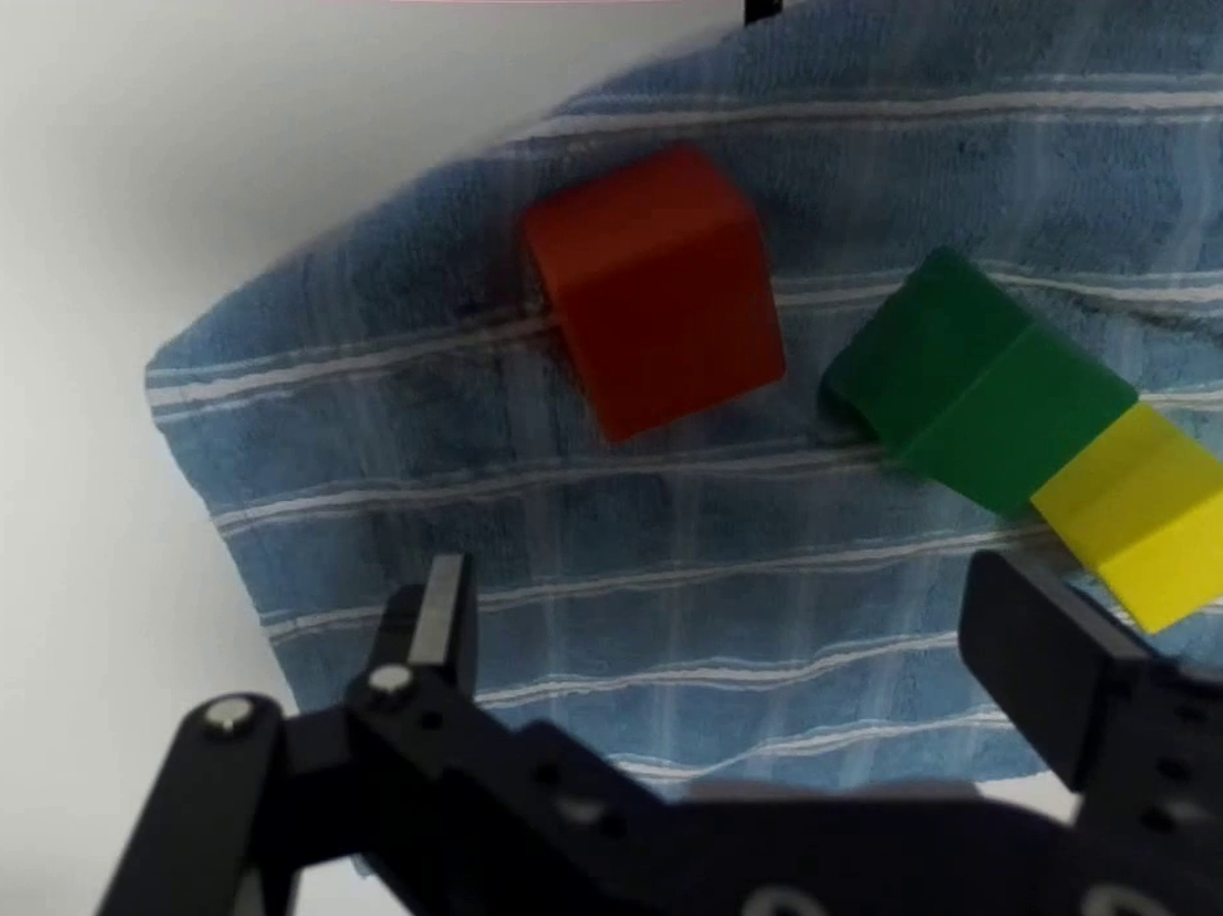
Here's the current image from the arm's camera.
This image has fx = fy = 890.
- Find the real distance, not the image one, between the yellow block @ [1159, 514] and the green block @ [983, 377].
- Roughly 10.3 centimetres in a straight line.
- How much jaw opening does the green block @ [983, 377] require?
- I'd estimate 6.9 centimetres.
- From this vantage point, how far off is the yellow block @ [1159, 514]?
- Roughly 28.7 centimetres.
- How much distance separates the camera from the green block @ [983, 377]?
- The green block @ [983, 377] sits about 23.8 centimetres away.
